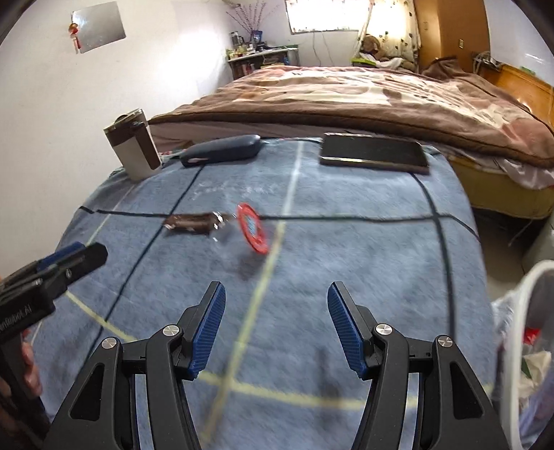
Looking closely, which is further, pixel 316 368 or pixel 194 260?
pixel 194 260

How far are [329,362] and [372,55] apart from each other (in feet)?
8.698

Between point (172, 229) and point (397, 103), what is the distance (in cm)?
83.4

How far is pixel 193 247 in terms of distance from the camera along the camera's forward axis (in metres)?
0.218

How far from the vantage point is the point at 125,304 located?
17.8cm

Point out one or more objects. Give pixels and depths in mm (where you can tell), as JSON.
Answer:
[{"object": "brown wrapper", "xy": [193, 222], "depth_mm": 233}, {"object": "red-label wrapper", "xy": [251, 233], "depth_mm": 186}, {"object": "white trash bin", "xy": [525, 339]}]

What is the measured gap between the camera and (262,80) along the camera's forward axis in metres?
1.103

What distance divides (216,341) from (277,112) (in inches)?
23.57

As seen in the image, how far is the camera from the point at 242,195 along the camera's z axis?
10.25 inches

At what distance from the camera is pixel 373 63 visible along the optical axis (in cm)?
163.4

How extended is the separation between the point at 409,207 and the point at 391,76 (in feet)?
4.704

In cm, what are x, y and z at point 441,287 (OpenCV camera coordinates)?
(12.9, 4.7, 13.3)

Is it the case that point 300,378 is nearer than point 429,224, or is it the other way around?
point 300,378

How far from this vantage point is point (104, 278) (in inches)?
8.17

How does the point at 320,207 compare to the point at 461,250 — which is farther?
the point at 320,207

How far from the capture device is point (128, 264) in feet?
0.711

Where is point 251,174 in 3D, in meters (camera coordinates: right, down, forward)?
(-0.034, -0.067, 0.290)

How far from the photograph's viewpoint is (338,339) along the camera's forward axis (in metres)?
0.132
